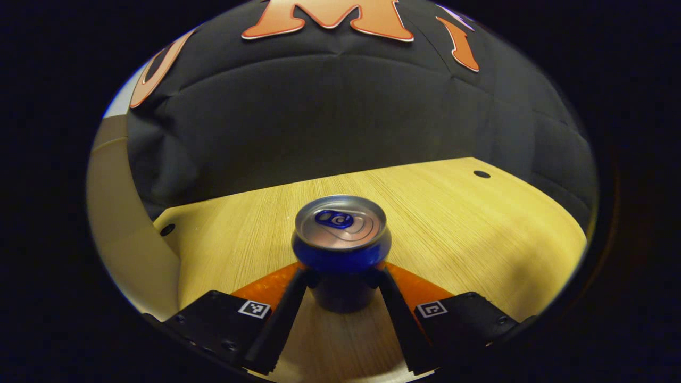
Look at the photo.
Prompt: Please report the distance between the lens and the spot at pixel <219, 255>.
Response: 0.217 m

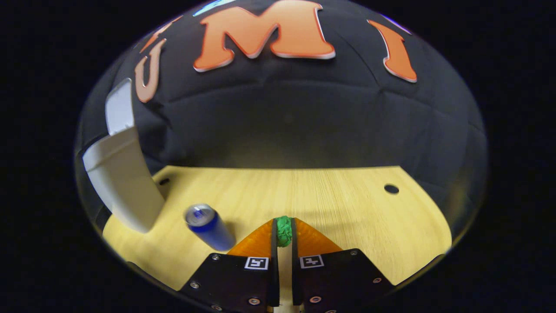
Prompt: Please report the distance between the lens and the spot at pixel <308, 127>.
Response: 0.407 m

